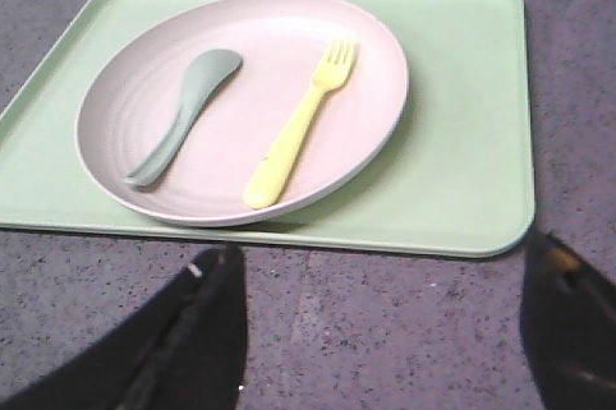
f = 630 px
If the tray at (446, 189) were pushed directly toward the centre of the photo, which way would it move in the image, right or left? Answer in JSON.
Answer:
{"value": "left"}
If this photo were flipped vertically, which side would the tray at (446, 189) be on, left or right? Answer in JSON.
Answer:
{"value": "right"}
